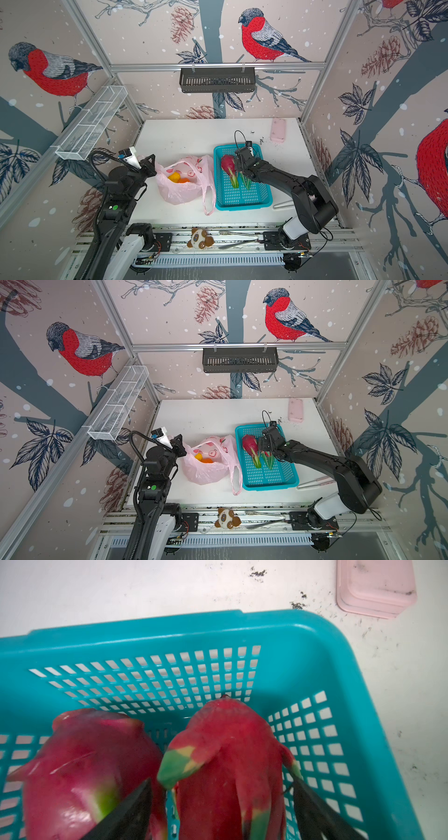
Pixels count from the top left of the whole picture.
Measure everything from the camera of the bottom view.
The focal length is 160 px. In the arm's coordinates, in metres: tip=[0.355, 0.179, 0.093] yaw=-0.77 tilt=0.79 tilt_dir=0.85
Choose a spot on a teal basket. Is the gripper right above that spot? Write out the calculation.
Teal basket: pixel (145, 630)
Where the gripper would land: (221, 787)
Error right in the picture ≈ -0.047 m
Error up in the picture ≈ 0.088 m
Picture right, in the arm's axes = (cos(yaw), sin(yaw)) = (cos(-0.77), sin(-0.77)) = (0.718, -0.696)
Picture up, in the arm's axes = (-sin(yaw), cos(yaw)) = (0.696, 0.718)
Move = error right × picture right + error up × picture up = -0.047 × (0.718, -0.696) + 0.088 × (0.696, 0.718) = (0.028, 0.096) m
New position = tip + move = (0.355, 0.179) + (0.028, 0.096) = (0.383, 0.275) m
Length of the move = √(0.028² + 0.096²) = 0.100 m
Lined up (within 0.02 m)? 0.100 ≥ 0.02, so no
